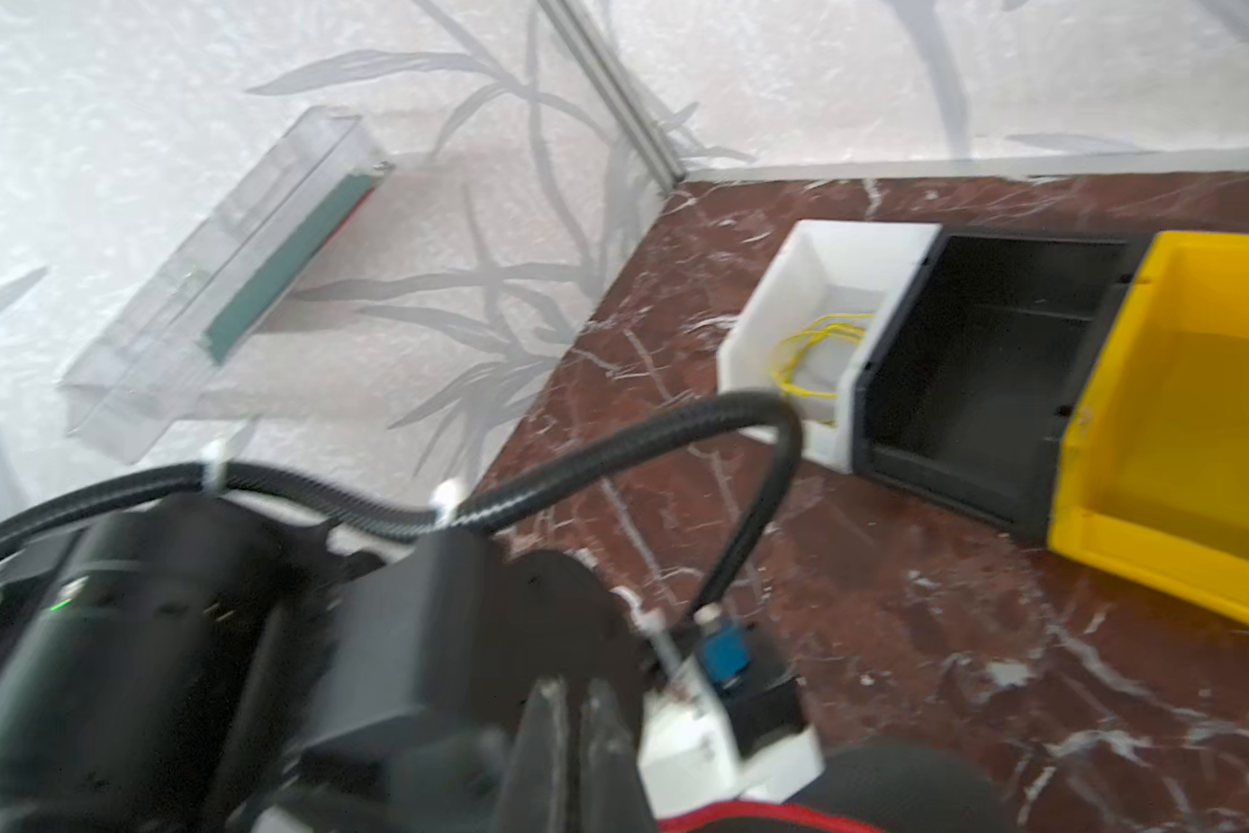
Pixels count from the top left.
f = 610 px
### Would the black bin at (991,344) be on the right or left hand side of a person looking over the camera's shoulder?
right

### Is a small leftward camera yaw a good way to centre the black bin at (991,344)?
no

